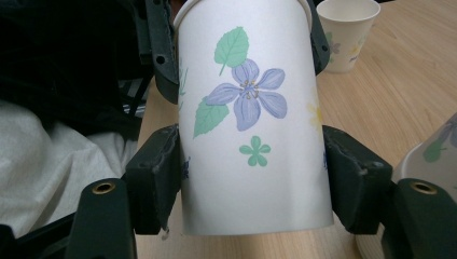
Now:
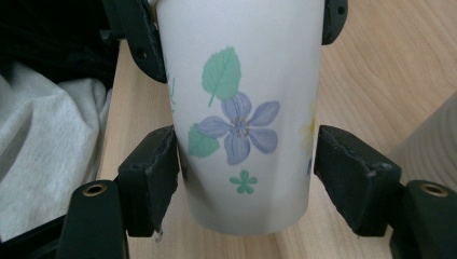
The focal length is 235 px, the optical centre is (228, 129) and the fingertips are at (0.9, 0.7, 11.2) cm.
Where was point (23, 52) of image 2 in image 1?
[66, 114]
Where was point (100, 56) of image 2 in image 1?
[122, 114]
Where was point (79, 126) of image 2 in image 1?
[108, 174]
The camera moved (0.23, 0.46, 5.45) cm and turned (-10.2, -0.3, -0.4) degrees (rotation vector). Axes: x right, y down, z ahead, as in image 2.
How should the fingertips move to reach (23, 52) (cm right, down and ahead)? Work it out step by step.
In image 1: (66, 114)
Lens distortion: small
With the camera's turn undone = (66, 114) rotated by (10.2, 0.3, 0.4) degrees = (64, 70)
Parallax in x = 64 - 23 = 41 px
Pixels from centre = 64 - 228 = -164 px
Depth = (focal length × move right - pixels from centre × move ahead) / parallax = (235 × 0.23 - (-164) × 5.45) / 41 = (54.05 - (-893.8)) / 41 = 947.85 / 41 = 23.1 cm
Right of the camera ≈ -20.3 cm
Down from the camera ≈ -7.6 cm
From the fingertips = (right, down, depth) - fingertips = (-20.3, -7.6, 23.1) - (0.9, 0.7, 11.2) = (-21.2, -8.3, 11.9) cm
If I closed now, would that point be between the fingertips? no
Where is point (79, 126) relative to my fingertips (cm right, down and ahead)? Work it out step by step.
In image 1: (108, 174)
Lens distortion: small
With the camera's turn undone = (108, 174) rotated by (10.2, 0.3, 0.4) degrees = (111, 131)
Parallax in x = 111 - 79 = 32 px
Pixels from centre = 111 - 228 = -117 px
Depth = (focal length × move right - pixels from centre × move ahead) / parallax = (235 × 0.23 - (-117) × 5.45) / 32 = (54.05 - (-637.65)) / 32 = 691.7 / 32 = 21.6 cm
Right of the camera = (x - centre x) × depth / focal length = (79 - 228) × 21.6 / 235 = -13.7 cm
Down from the camera = (y - centre y) × depth / focal length = (126 - 129) × 21.6 / 235 = -0.3 cm
From the fingertips = (right, down, depth) - fingertips = (-13.7, -0.3, 21.6) - (0.9, 0.7, 11.2) = (-14.6, -1.0, 10.4) cm
If I closed now, would that point be between the fingertips? no
